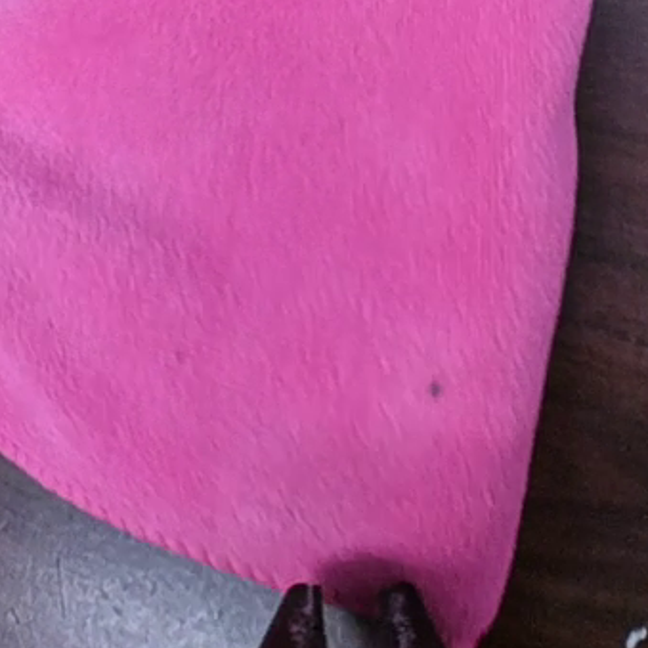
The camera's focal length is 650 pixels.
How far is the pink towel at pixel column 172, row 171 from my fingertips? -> about 8.3 cm
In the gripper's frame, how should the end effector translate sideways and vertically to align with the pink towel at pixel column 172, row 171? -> left 3.3 cm and up 5.6 cm
